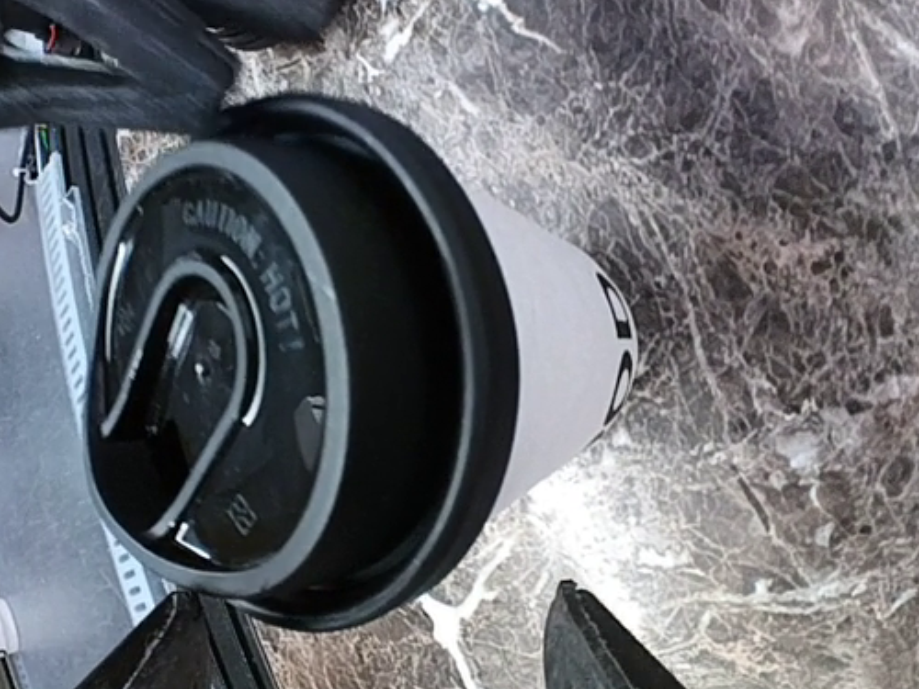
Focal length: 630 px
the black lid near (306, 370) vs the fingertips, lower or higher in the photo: higher
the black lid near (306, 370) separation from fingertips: 4.8 cm
